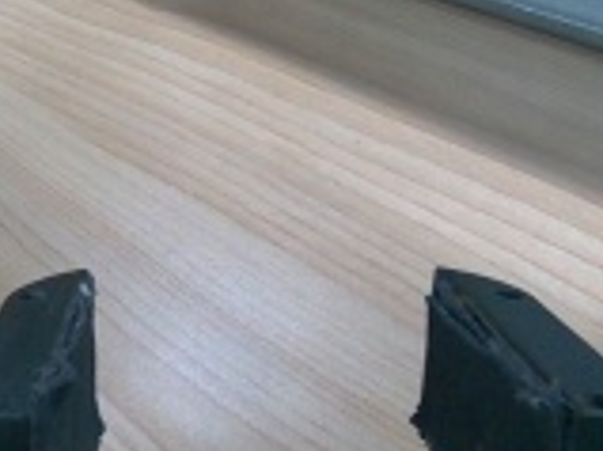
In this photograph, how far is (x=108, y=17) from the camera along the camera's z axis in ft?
1.116

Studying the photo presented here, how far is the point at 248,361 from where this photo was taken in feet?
0.706

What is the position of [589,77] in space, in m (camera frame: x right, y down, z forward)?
(0.090, -0.046, 0.279)

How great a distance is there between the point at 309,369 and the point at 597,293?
7.6 centimetres

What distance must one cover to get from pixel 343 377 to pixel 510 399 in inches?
5.09

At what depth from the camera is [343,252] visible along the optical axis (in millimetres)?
239

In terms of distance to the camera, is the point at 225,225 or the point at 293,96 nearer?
the point at 225,225

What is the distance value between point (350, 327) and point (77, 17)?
0.199 m

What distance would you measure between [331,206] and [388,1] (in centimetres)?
10.9

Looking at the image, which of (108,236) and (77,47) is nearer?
(108,236)

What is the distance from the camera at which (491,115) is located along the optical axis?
0.893 feet

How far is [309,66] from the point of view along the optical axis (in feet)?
0.987

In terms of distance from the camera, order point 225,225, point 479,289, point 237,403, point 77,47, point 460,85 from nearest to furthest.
1. point 479,289
2. point 237,403
3. point 225,225
4. point 460,85
5. point 77,47

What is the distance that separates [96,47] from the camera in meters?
0.326

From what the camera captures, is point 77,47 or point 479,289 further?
point 77,47

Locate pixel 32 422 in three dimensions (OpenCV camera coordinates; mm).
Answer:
(-24, 17, 69)

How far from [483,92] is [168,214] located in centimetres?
10.9

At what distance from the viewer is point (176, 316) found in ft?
0.746

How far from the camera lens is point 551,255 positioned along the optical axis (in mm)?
231

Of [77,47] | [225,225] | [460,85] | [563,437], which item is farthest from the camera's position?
[77,47]

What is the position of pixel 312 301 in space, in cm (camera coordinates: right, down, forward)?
(0.2, 2.1, 22.7)

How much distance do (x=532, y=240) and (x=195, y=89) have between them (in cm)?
13.1

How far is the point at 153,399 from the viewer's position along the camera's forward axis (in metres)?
0.209
